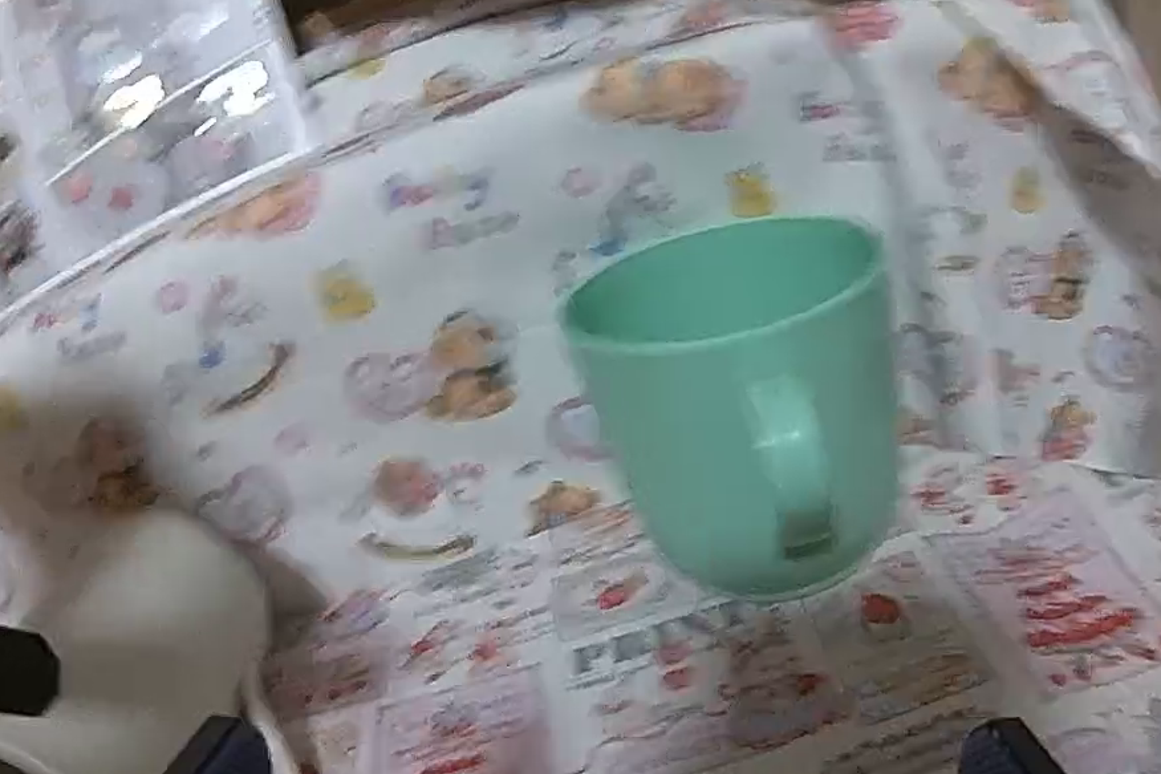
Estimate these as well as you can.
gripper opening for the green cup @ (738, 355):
0.077m.
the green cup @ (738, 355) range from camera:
0.176m.
